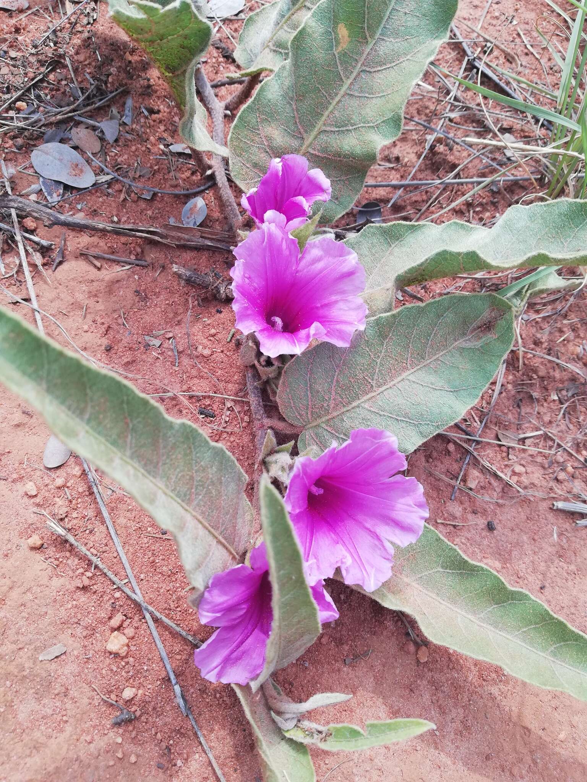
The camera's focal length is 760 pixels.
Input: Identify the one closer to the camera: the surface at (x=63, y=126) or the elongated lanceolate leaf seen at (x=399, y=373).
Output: The elongated lanceolate leaf seen at (x=399, y=373)
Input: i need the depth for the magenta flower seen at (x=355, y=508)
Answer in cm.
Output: 30.0 centimeters
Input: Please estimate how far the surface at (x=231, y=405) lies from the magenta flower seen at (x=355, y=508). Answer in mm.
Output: 98 millimeters
